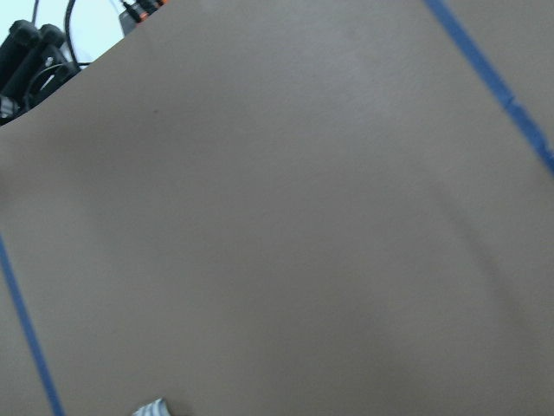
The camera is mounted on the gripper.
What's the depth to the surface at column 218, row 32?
Roughly 0.323 meters.
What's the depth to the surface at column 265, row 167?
Roughly 0.299 meters.
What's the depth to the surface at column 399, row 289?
Roughly 0.264 meters.
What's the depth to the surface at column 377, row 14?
Roughly 0.290 meters.
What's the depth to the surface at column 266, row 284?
Roughly 0.287 meters.
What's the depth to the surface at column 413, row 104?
Roughly 0.276 meters.
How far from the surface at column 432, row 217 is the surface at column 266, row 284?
Around 0.123 meters, point to point.
